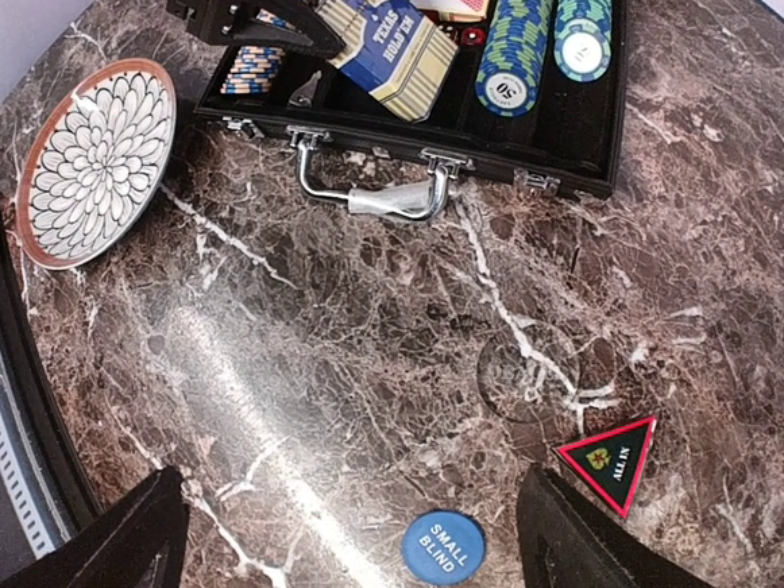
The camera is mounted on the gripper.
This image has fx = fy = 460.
The TCP must translate sideways to align with the blue button, by 5.2 centimetres right.
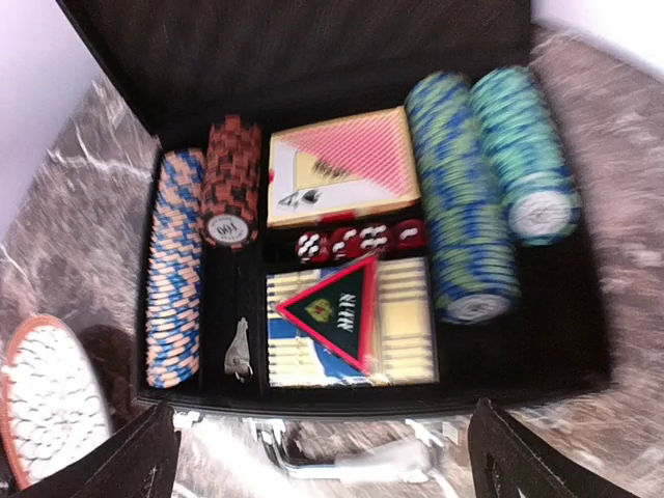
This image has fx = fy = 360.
The TCP must translate sideways to align with the lid at (178, 57), by 10.3 centimetres left.
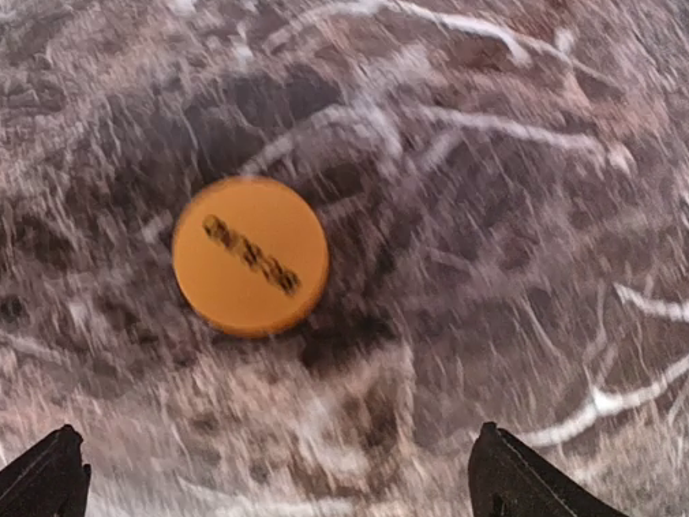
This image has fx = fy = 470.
The TCP must translate sideways to align with the orange button, by 0.9 centimetres left.
